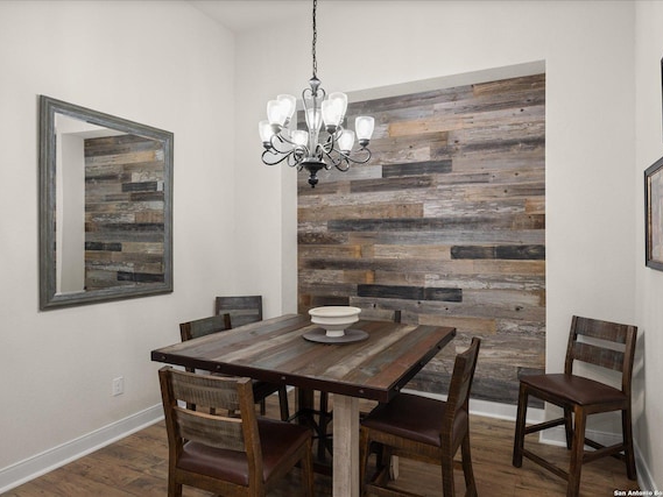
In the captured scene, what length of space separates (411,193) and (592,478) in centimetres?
222

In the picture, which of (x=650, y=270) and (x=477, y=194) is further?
(x=477, y=194)

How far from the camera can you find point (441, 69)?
3131mm

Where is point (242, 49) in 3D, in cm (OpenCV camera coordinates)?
(-80, -179, 392)

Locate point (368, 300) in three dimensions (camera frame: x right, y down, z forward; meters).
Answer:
(0.32, 0.45, 3.71)

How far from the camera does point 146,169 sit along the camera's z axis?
311 centimetres

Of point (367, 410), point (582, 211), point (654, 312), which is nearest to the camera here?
point (654, 312)

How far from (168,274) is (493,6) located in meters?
3.02

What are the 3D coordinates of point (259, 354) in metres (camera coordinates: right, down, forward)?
(-0.33, 0.49, 2.00)

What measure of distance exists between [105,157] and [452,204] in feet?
8.15

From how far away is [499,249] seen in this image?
322 centimetres

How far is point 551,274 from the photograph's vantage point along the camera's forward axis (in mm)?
2805

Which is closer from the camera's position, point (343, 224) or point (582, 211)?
point (582, 211)

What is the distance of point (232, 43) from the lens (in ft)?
12.9

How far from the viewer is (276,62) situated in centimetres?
375

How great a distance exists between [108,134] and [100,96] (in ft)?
0.78

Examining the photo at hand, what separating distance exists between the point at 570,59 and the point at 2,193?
340cm

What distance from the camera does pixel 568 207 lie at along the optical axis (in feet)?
9.04

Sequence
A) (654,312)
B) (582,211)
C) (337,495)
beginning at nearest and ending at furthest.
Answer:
1. (337,495)
2. (654,312)
3. (582,211)

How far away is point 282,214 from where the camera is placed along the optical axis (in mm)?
3774

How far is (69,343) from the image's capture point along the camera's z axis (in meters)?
2.62

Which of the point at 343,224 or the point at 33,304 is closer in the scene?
the point at 33,304

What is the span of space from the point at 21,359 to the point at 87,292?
0.49 metres
